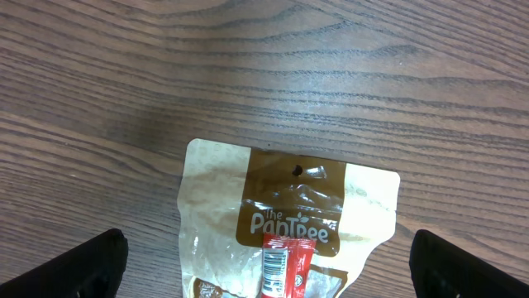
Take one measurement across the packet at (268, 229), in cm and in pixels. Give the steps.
True span ≈ 14.0 cm
Opposite edges: (181, 216), (374, 246)
Span in the image = √((374 − 181)² + (246 − 216)²) = 195 px
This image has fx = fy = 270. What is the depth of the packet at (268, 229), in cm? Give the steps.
Distance from the camera = focal length × true span / span in the image = 270 × 14.0 / 195 = 19.4 cm
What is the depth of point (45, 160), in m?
0.18
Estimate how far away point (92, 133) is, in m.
0.18
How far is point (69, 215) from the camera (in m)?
0.19
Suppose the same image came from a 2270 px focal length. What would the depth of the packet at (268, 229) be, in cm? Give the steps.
Distance from the camera = focal length × true span / span in the image = 2270 × 14.0 / 195 = 163.0 cm
